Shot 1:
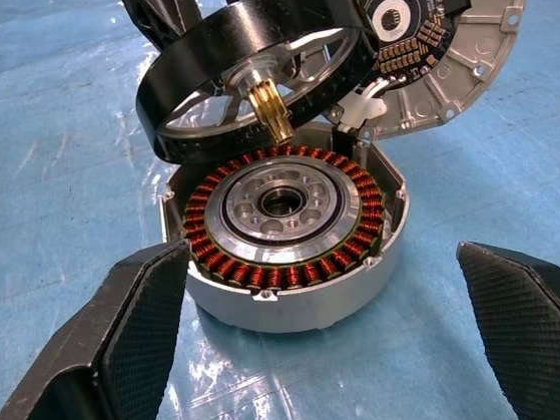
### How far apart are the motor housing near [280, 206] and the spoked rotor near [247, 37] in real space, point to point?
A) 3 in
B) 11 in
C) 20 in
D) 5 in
A

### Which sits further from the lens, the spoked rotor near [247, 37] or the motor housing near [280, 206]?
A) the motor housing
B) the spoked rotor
A

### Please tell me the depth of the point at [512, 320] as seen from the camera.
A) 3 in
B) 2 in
A

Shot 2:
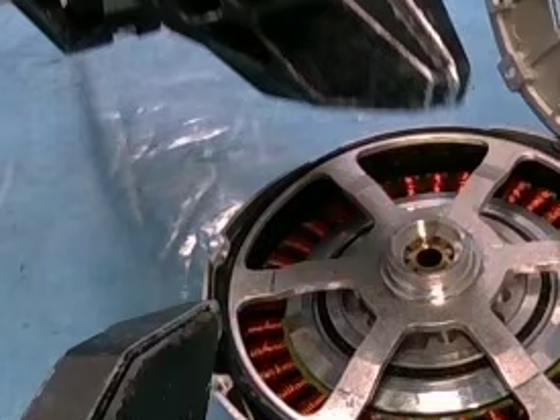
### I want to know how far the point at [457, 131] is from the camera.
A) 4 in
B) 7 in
B

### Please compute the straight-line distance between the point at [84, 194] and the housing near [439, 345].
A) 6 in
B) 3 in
A

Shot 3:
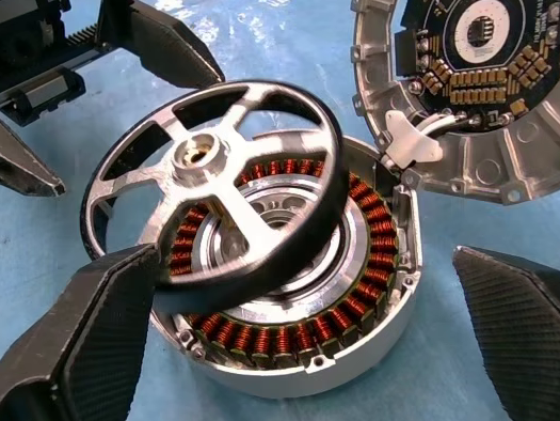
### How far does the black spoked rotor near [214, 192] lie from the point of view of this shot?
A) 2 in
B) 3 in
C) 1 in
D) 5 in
D

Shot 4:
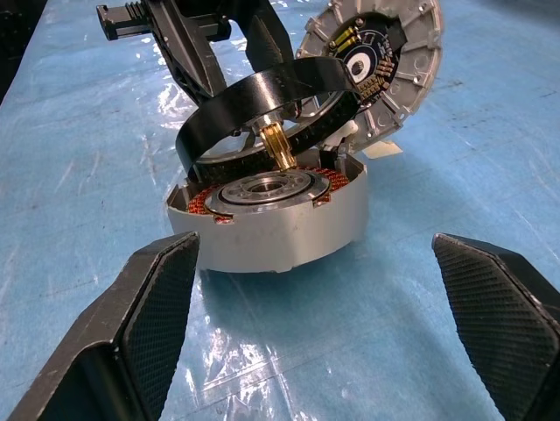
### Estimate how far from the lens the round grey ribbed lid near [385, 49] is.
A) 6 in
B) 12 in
A

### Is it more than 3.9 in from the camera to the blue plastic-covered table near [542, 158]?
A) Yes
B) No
A

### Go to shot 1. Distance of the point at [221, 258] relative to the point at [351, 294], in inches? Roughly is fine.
2 in

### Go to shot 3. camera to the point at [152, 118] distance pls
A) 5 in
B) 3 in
A

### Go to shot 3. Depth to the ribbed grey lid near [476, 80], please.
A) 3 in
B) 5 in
B

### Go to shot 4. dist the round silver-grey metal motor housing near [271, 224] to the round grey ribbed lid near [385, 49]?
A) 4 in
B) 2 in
A

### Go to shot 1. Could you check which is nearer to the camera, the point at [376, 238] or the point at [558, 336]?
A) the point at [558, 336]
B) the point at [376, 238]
A

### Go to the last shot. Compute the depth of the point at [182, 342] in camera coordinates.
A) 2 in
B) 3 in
B

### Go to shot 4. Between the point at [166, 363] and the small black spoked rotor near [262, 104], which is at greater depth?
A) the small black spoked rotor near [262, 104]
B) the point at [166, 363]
A

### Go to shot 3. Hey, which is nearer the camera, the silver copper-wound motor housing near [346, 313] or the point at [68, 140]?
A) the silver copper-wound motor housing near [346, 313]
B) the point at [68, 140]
A

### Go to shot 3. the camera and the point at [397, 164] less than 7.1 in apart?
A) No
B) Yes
B

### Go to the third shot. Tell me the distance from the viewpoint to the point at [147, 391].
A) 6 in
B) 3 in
A

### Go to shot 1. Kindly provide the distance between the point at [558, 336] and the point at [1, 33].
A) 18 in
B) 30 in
A

